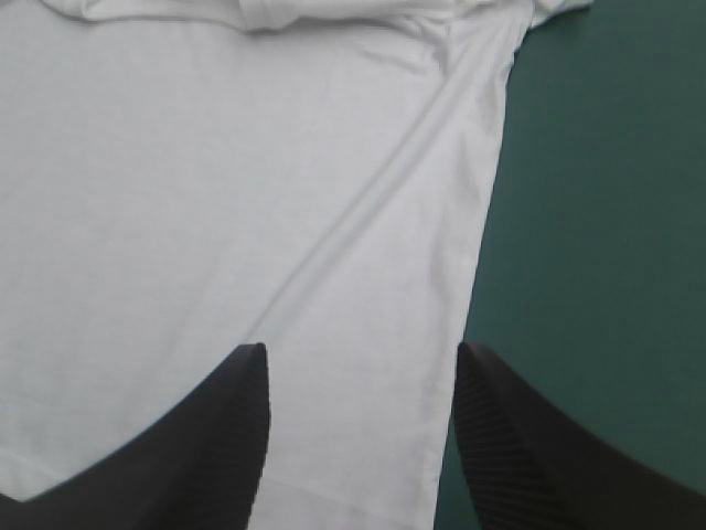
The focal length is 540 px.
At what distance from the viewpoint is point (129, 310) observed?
347 millimetres

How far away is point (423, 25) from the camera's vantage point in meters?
0.436

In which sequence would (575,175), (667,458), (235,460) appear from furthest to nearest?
(575,175), (667,458), (235,460)

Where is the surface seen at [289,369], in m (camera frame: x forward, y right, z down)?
(0.318, -0.036, 0.076)

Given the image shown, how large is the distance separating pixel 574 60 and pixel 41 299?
0.408 meters

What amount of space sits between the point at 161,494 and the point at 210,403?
25 mm

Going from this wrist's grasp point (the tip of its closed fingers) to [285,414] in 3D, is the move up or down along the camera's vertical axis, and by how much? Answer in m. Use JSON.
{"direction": "down", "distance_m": 0.067}

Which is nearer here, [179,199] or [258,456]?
[258,456]

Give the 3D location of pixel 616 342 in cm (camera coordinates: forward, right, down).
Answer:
(31.1, 15.0, 5.9)

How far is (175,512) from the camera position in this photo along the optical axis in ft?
0.214

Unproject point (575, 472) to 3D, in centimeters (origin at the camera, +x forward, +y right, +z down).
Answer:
(7.1, 2.9, 3.0)

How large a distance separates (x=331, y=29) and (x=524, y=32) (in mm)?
150

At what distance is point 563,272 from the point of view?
1.094 ft

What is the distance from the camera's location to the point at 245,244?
35.5 centimetres

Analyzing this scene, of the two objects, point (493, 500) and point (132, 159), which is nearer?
point (493, 500)

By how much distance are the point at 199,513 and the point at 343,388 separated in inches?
9.58

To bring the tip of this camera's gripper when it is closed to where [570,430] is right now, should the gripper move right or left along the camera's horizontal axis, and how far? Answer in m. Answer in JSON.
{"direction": "right", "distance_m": 0.032}

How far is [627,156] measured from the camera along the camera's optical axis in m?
0.366

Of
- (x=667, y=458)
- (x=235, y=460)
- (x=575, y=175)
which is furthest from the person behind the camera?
(x=575, y=175)

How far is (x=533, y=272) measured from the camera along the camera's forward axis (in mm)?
335

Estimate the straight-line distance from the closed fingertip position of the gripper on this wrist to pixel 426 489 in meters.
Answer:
0.195

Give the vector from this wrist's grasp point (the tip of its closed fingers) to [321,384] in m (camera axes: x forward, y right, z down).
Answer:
(0.191, -0.019, 0.052)

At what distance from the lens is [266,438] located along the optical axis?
11.9 cm

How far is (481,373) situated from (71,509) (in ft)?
0.224

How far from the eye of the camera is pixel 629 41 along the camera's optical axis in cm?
41.1

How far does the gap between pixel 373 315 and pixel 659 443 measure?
164 mm

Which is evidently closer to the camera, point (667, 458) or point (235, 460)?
point (235, 460)
